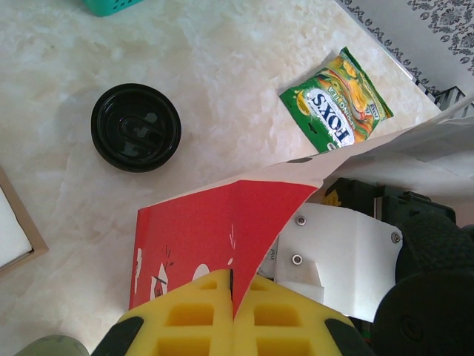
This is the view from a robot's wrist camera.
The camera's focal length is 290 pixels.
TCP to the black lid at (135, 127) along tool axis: 236 millimetres
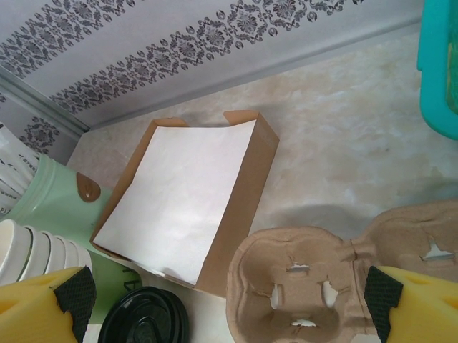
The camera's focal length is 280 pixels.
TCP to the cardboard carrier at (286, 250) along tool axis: 131 millimetres
